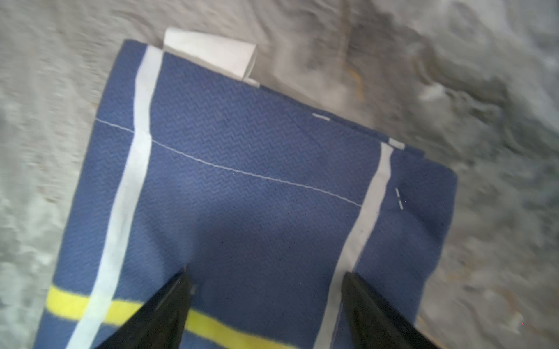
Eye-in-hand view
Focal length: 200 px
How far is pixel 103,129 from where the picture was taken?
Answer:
0.087 m
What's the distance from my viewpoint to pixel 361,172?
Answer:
0.094 m
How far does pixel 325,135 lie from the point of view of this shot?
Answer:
0.093 m
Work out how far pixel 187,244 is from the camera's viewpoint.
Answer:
0.090 m
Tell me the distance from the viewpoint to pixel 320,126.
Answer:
0.093 m
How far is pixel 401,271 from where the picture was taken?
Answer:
0.095 m
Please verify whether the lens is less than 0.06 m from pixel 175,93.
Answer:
nope
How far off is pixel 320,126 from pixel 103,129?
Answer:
0.098 m
